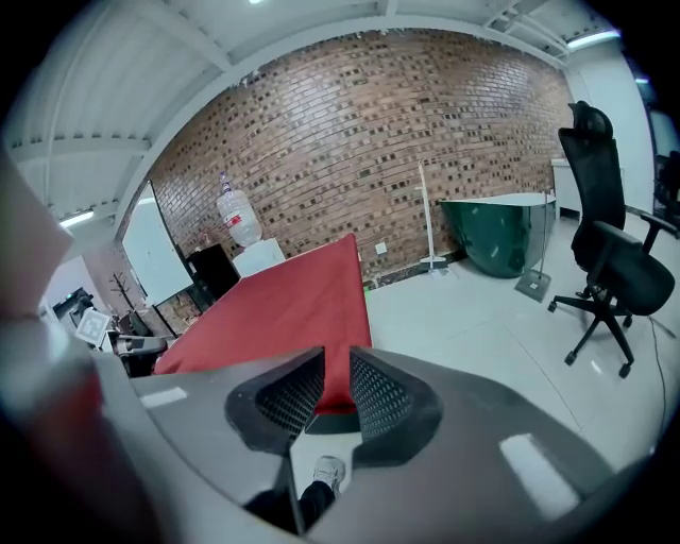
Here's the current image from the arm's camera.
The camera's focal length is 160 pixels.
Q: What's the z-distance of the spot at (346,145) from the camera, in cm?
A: 110.1
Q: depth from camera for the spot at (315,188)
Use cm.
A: 125.6
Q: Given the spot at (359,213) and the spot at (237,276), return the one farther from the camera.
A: spot at (237,276)
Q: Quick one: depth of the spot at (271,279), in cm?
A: 54.4
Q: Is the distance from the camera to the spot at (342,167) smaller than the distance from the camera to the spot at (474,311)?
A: no
